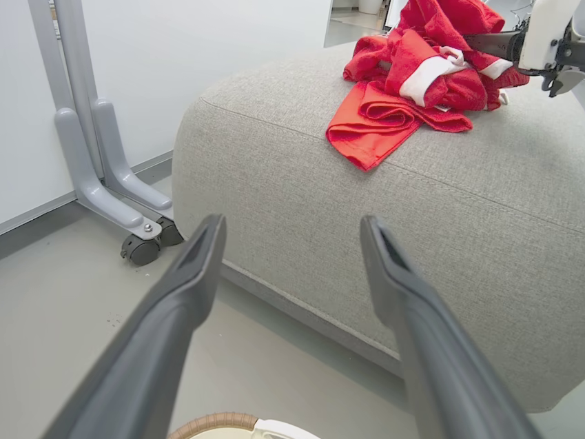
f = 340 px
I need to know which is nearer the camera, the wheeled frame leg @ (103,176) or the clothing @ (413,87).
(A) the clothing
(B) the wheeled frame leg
(A)
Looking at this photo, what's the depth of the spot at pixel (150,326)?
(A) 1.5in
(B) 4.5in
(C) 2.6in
(C)
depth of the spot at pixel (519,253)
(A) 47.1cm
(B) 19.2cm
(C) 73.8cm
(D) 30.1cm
(D)
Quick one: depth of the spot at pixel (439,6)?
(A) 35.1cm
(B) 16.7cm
(A)
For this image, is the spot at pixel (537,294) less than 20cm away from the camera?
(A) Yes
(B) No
(B)
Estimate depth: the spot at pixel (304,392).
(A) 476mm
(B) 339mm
(A)
